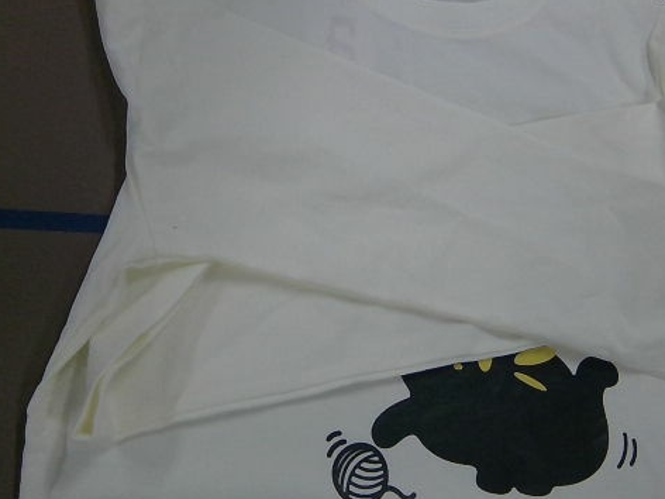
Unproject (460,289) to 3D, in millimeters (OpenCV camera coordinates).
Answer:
(76, 24, 389)

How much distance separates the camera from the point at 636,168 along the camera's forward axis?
0.451 metres

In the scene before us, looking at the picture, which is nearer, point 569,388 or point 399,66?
point 569,388

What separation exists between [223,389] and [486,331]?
0.513 ft

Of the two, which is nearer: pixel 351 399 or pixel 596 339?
pixel 351 399

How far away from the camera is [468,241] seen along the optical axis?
40.0 centimetres

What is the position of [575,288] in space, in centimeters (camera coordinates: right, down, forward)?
(15.5, 2.5, 41.0)

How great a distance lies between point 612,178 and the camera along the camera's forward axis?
1.451 ft

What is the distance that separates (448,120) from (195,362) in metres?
0.219

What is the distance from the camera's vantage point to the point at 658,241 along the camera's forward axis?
17.09 inches

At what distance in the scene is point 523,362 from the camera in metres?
0.393

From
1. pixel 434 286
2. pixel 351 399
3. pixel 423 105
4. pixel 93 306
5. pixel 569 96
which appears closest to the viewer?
pixel 93 306

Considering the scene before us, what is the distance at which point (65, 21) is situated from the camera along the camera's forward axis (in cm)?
36.9

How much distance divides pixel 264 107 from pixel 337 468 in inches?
8.14

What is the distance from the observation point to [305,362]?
35.4 cm

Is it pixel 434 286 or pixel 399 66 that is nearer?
pixel 434 286

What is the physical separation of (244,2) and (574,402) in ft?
1.044

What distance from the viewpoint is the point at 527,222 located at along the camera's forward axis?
0.416 meters

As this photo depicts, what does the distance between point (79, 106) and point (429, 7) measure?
0.237 meters

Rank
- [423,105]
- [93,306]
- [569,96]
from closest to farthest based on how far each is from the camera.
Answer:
[93,306] → [423,105] → [569,96]

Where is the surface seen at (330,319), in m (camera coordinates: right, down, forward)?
(-0.001, 0.038, 0.364)

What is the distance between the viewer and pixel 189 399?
1.093 feet

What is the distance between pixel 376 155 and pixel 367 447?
170 mm
